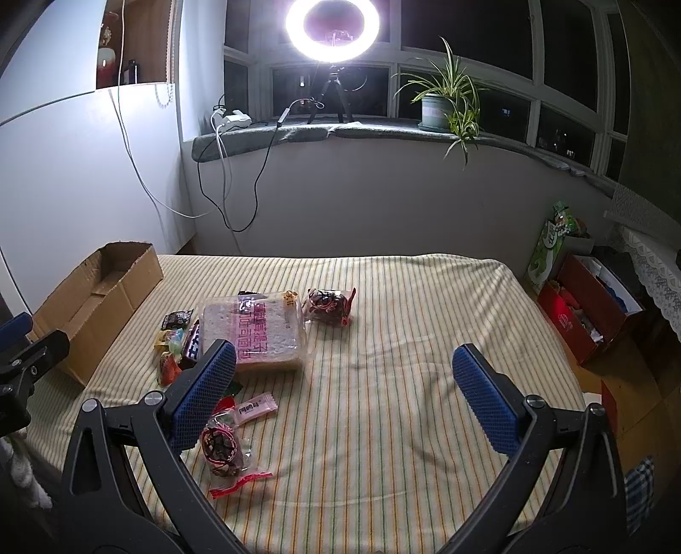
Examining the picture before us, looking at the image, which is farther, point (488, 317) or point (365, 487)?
point (488, 317)

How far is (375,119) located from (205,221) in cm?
94.1

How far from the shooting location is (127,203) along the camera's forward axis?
1.501ft

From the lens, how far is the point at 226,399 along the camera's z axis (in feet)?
0.705

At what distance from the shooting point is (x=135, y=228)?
499 millimetres

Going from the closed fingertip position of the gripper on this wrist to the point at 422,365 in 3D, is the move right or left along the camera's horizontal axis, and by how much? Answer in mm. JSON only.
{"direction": "right", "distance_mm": 83}

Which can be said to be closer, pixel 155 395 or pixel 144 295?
pixel 155 395

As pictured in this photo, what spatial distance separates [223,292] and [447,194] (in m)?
0.617

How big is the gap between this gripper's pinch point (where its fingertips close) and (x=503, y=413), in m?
0.085

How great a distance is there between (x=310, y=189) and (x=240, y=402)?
0.589 meters

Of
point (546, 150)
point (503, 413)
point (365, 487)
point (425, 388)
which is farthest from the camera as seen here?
point (546, 150)

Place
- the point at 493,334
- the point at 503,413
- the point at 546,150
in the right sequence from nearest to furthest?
the point at 503,413 → the point at 493,334 → the point at 546,150

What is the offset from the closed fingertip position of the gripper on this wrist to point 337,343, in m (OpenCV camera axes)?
(-0.007, 0.046, 0.155)

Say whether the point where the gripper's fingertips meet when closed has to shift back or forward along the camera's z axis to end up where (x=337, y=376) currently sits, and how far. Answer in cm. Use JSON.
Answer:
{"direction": "forward", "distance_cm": 11.9}

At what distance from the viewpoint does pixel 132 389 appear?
0.200 meters

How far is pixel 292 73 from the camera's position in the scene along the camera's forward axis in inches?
43.38

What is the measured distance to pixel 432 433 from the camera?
0.189 m

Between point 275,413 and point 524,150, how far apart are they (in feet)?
2.787

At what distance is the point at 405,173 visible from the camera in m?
0.651

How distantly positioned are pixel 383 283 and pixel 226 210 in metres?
0.584

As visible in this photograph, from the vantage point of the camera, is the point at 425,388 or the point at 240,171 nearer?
the point at 425,388

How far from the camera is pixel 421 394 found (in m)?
0.224

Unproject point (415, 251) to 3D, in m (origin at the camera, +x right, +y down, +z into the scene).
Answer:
(0.222, -0.056, 0.778)

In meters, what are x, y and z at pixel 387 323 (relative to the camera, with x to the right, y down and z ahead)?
(0.054, 0.065, 0.311)

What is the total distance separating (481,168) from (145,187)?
0.908 meters

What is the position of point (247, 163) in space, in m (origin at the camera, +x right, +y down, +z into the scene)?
(-0.265, -0.295, 0.652)

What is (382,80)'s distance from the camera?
110.0 centimetres
